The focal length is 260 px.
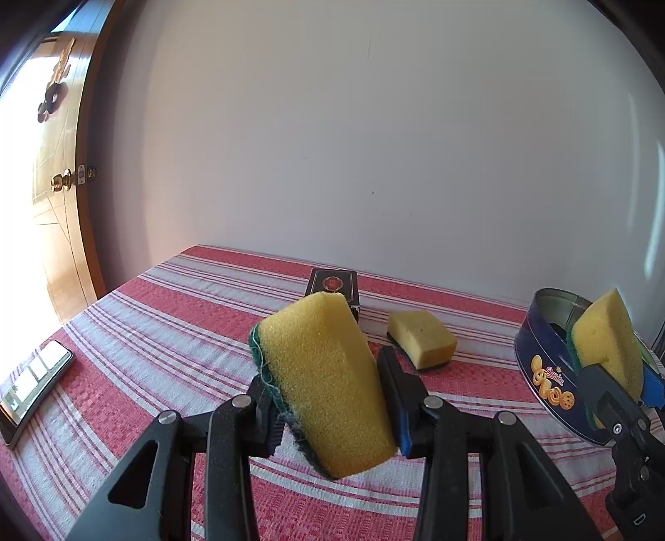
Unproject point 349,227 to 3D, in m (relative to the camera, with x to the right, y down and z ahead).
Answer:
(0.025, -0.100, 0.427)

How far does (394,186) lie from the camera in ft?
1.245

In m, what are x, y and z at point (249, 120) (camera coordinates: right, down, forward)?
(-0.154, -0.301, 0.374)

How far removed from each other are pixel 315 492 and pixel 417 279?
380 millimetres

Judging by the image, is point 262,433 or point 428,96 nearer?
point 262,433

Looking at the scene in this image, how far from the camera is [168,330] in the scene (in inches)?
9.65

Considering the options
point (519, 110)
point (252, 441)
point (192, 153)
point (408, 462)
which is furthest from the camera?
point (192, 153)

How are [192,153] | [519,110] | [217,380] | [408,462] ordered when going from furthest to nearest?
[192,153] > [519,110] > [217,380] > [408,462]

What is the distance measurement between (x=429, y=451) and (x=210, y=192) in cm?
54.0

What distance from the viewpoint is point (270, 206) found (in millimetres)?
440

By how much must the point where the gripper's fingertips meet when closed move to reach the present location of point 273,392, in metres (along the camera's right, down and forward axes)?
(-0.020, 0.000, -0.054)

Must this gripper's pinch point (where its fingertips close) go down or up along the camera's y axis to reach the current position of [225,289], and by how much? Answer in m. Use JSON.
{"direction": "up", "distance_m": 0.031}

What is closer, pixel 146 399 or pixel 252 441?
pixel 252 441

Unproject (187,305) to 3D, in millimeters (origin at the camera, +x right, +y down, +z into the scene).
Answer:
(-194, 25, 296)

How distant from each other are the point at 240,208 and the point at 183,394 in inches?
14.70

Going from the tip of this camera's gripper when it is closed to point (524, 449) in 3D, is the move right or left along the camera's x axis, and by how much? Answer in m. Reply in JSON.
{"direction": "right", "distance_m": 0.056}

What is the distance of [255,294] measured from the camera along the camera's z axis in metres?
0.339

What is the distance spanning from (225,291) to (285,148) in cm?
25.9

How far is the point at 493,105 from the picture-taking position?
0.273 meters

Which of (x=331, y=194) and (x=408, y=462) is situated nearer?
(x=408, y=462)

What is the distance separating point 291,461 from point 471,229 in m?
0.408

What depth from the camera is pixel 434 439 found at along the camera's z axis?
0.197 feet

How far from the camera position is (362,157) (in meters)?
0.369

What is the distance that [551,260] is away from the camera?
1.156 feet

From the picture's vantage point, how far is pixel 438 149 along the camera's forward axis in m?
0.335

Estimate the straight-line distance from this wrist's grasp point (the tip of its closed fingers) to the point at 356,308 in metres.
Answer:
0.112

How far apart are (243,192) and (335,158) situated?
0.610 feet
